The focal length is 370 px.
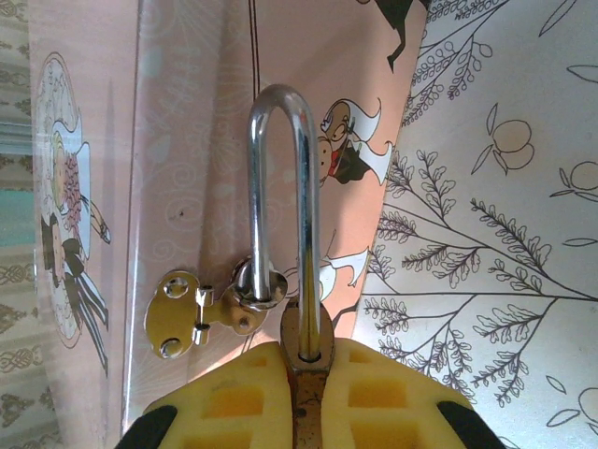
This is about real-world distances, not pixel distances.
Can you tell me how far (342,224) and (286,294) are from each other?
3.5 cm

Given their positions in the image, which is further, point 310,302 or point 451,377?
point 451,377

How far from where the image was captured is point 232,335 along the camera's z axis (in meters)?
0.097

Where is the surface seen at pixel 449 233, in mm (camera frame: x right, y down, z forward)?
(46, 3, 112)

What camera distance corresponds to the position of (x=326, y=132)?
4.06 inches

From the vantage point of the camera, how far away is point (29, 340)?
0.603 metres

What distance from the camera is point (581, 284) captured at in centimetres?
8.8

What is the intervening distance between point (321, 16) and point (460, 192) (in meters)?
0.063

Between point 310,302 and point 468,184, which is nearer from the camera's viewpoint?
point 310,302

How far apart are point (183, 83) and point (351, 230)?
0.239 ft

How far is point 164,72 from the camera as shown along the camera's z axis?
6.8 cm

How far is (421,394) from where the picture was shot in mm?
67

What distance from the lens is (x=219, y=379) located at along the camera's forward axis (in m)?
0.073

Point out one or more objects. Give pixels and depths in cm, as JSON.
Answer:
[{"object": "big pink square box", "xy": [187, 140], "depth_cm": 7.5}]

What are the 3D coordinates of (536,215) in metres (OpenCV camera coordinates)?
(0.061, -0.002, 0.094)

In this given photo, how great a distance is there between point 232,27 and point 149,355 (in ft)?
0.245

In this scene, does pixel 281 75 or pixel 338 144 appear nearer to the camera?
pixel 281 75

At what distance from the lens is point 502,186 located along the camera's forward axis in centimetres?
10.0
